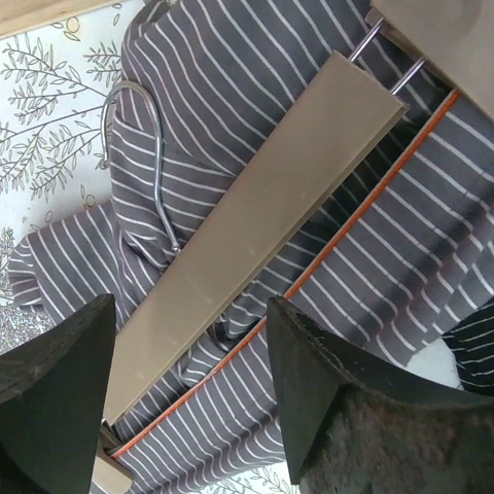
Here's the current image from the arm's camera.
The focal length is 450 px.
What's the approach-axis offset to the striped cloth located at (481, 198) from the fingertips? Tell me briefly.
About 0.5 in along the axis.
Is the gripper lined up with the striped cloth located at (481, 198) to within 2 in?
No
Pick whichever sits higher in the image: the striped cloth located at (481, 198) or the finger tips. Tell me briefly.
In the image, the striped cloth located at (481, 198) appears higher than the finger tips.
